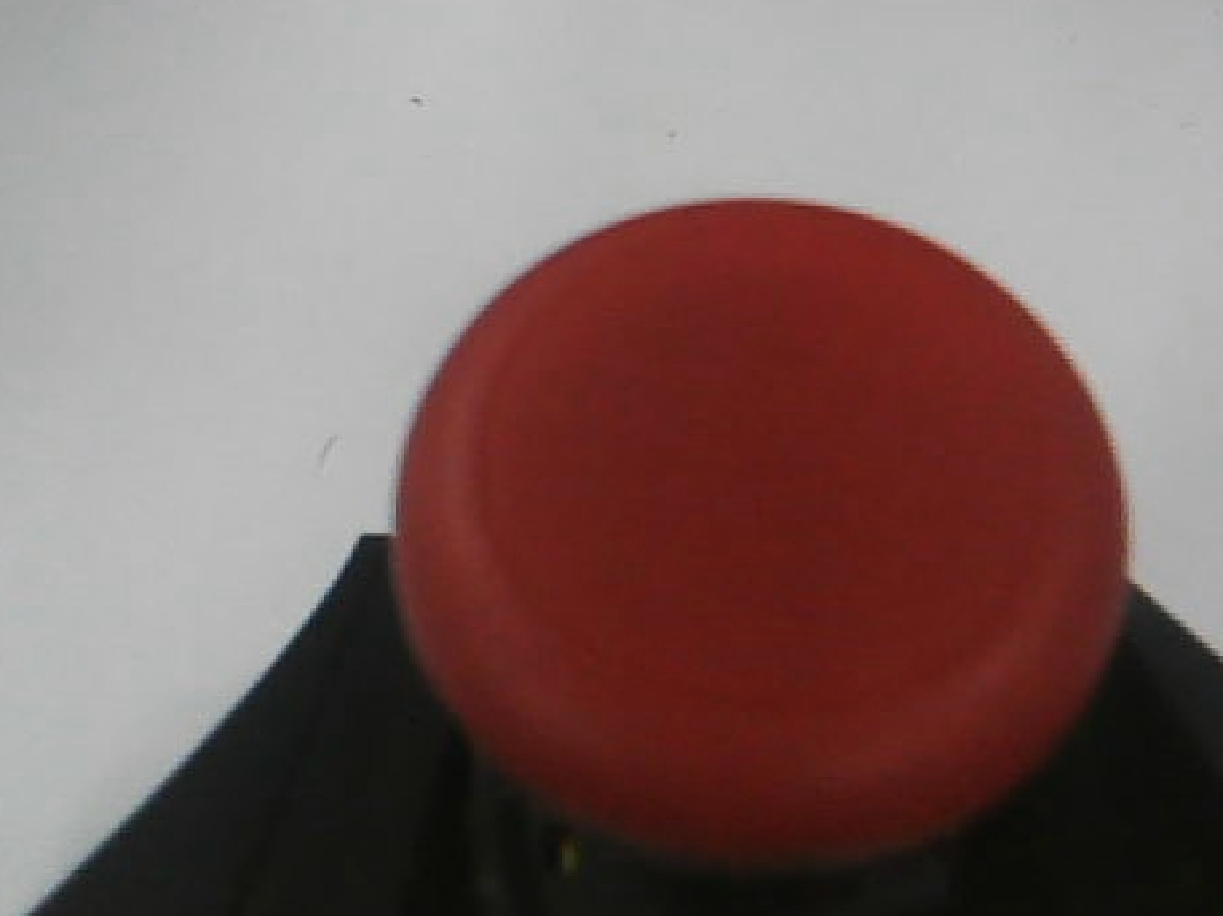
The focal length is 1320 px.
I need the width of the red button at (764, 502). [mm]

42

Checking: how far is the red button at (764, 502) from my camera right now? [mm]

75

